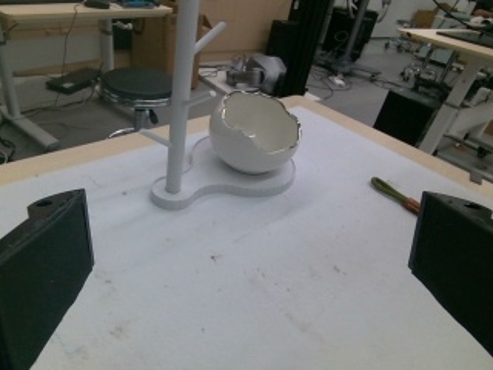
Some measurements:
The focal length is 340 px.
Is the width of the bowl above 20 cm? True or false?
False
